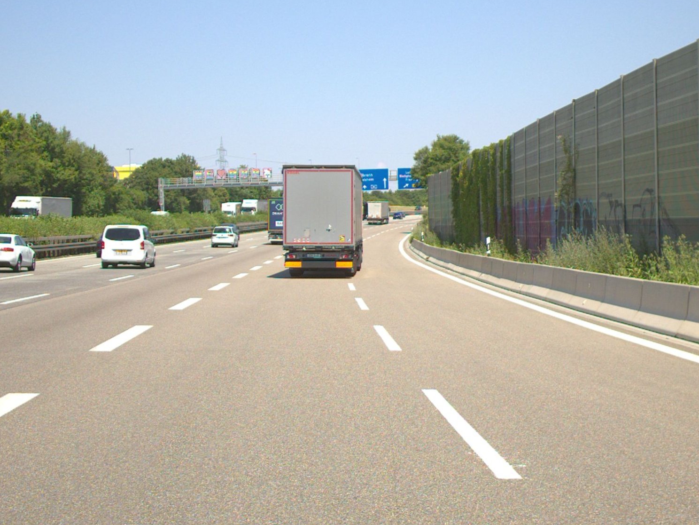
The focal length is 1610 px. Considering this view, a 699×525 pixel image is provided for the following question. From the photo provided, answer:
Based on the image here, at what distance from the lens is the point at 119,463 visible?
35.8 feet

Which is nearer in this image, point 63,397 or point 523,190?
point 63,397

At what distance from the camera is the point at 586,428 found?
42.7ft

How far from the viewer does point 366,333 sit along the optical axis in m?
25.4

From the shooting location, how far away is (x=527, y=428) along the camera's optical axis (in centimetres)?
1306

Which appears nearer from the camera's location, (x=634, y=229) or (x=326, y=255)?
(x=634, y=229)

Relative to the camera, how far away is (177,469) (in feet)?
35.0

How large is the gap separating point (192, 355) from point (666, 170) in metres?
18.9

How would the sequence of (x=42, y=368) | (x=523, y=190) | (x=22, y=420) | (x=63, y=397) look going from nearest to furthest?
(x=22, y=420) → (x=63, y=397) → (x=42, y=368) → (x=523, y=190)

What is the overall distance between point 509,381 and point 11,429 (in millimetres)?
6267

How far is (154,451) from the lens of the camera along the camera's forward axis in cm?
1154

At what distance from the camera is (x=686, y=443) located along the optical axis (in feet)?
39.8

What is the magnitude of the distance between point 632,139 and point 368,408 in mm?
27669

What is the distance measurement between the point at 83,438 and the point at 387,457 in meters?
2.47

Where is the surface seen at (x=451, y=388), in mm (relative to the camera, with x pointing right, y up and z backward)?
(1041, -1279, -16470)

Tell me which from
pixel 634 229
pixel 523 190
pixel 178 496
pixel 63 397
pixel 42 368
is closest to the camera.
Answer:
pixel 178 496

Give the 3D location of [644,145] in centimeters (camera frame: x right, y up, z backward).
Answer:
(723, 285, -3926)

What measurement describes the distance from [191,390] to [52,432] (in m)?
3.60

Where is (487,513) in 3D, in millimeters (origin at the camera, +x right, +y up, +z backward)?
(781, -1403, -9081)

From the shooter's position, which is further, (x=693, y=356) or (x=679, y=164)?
(x=679, y=164)

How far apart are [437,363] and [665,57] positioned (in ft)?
59.9

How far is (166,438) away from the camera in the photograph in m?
12.3

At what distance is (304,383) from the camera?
17.0 metres
